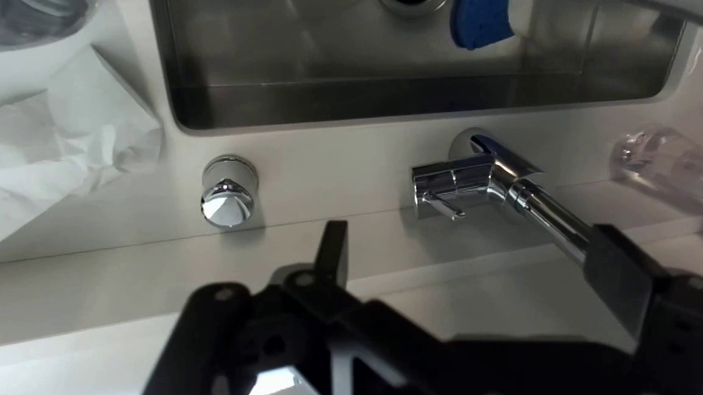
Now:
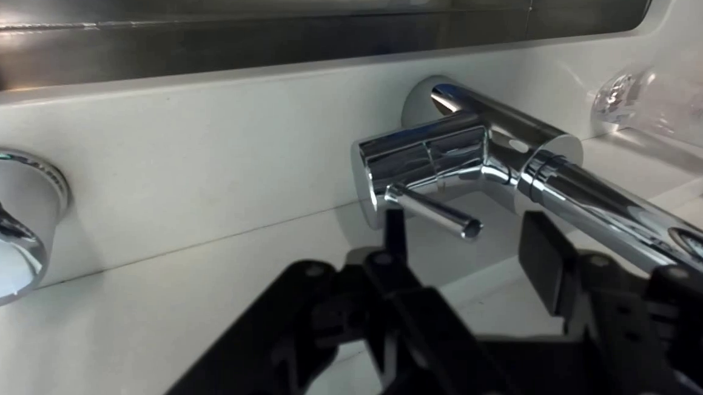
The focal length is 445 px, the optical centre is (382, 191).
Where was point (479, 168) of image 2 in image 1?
[485, 188]
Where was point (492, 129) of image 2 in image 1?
[495, 164]
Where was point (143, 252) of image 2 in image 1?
[285, 220]
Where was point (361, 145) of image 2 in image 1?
[413, 169]
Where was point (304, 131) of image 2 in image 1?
[383, 158]
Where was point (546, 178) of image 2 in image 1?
[526, 199]
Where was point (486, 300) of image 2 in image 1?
[489, 277]
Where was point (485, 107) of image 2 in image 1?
[500, 150]
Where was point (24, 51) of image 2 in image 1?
[224, 102]
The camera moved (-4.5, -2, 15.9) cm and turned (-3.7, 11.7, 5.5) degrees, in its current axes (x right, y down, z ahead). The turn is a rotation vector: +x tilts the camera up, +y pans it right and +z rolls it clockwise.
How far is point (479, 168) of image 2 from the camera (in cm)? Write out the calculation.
Same point in image 1: (485, 188)
Lens distortion: small
Without the rotation = (485, 188) rotated by (3.7, -11.7, -5.5) degrees = (391, 154)
Shift in x = 391 − 479 = -88 px
Pixels from centre = 391 − 382 = 9 px
Depth = (focal length × move right − pixels from centre × move ahead) ÷ shift = (445 × (-4.5) − 9 × 15.9) ÷ (-88) = (-2002.5 − 143.1) ÷ (-88) = -2145.6 ÷ (-88) = 24.4 cm
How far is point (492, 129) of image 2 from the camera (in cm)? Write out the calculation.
Same point in image 1: (495, 164)
Lens distortion: small
Without the rotation = (495, 164) rotated by (3.7, -11.7, -5.5) degrees = (398, 130)
Shift in x = 398 − 492 = -94 px
Pixels from centre = 398 − 382 = 16 px
Depth = (focal length × move right − pixels from centre × move ahead) ÷ shift = (445 × (-4.5) − 16 × 15.9) ÷ (-94) = (-2002.5 − 254.4) ÷ (-94) = -2256.9 ÷ (-94) = 24.0 cm
